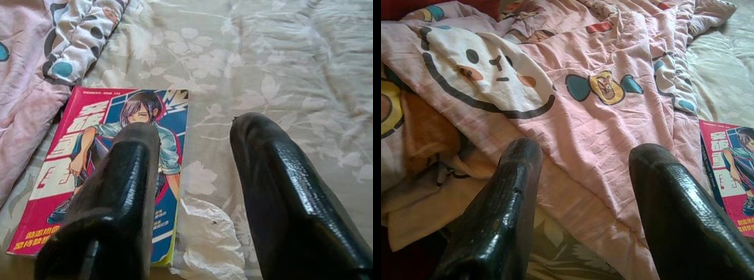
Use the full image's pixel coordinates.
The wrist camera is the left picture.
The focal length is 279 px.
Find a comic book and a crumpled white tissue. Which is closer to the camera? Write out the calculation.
Comic book: at (80, 154), depth ≈ 28.8 cm
Crumpled white tissue: at (210, 246), depth ≈ 23.9 cm
Compare the depths: 23.9 < 28.8
Answer: crumpled white tissue
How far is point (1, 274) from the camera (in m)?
0.25
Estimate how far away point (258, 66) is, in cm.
39.3
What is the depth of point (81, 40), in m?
0.37
